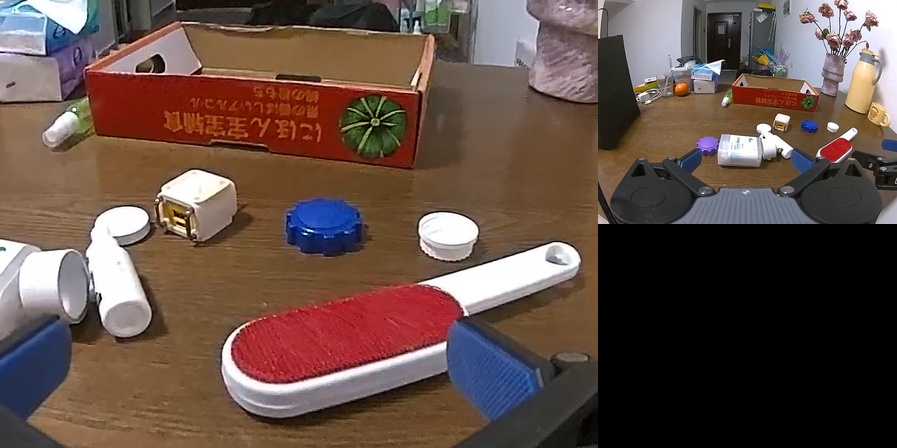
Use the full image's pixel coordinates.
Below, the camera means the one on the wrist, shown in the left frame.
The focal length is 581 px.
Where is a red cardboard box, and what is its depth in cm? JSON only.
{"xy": [260, 121], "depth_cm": 51.9}
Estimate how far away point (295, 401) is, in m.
0.254
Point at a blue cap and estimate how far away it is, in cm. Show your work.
Location: (323, 226)
Opposite edges: (285, 226), (364, 226)
Size in pixels = 364 − 285 = 79 px
Physical size ≈ 5.5 cm
Depth = focal length × physical size / size in pixels = 581 × 5.5 / 79 = 40.4 cm
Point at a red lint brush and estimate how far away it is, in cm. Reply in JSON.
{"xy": [365, 335], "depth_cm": 27.6}
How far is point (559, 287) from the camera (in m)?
0.343
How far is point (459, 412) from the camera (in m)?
0.261
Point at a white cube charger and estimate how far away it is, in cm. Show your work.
Location: (196, 214)
Opposite edges: (161, 189), (232, 220)
Size in pixels = √((232 − 161)² + (220 − 189)²) = 77 px
Physical size ≈ 5.6 cm
Depth = focal length × physical size / size in pixels = 581 × 5.6 / 77 = 42.3 cm
